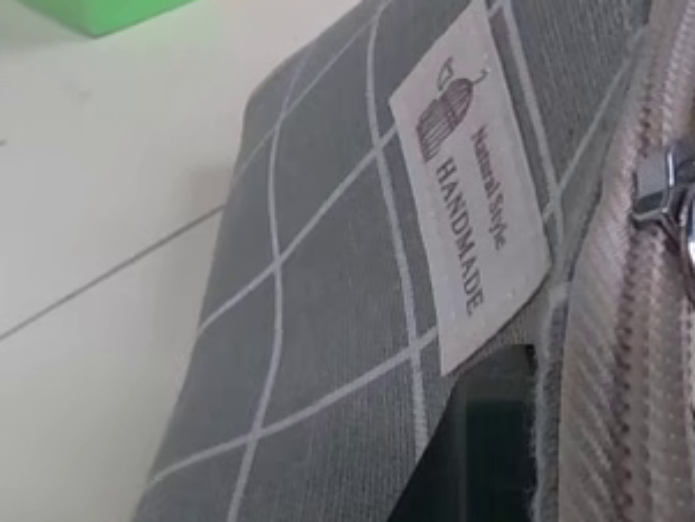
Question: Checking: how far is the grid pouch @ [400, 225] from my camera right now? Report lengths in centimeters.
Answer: About 14.0 centimeters.

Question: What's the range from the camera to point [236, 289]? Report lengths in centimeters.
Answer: That's 17.7 centimeters.

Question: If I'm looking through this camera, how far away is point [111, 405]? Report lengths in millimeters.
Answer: 188 millimeters from the camera.

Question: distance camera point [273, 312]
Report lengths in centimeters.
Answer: That's 16.1 centimeters.

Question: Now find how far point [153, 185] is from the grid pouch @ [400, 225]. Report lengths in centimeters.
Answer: It comes to 13.2 centimeters.

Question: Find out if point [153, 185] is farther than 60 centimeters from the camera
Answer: no

